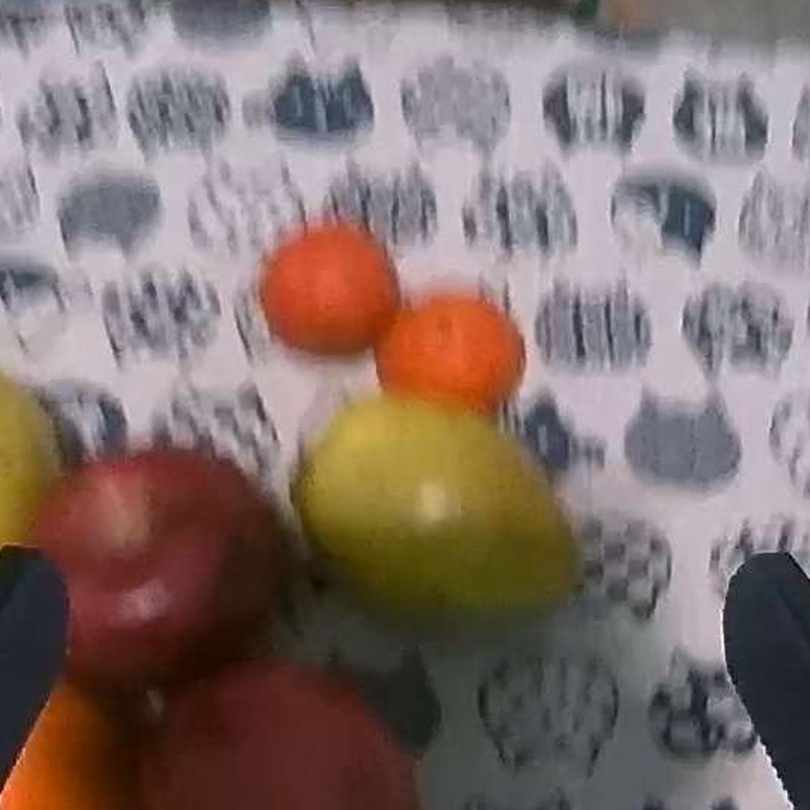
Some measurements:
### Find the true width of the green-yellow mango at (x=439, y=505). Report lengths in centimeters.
Something like 7.7 cm.

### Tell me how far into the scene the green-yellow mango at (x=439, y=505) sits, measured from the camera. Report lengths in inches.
The depth is 9.1 in.

